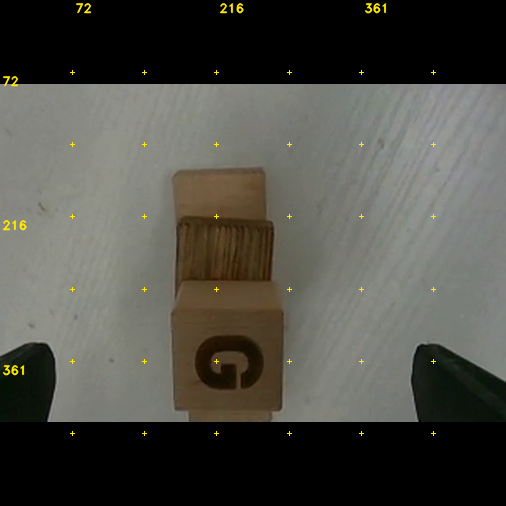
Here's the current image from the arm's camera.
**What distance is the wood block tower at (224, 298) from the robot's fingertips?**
2.8 centimeters in a straight line.

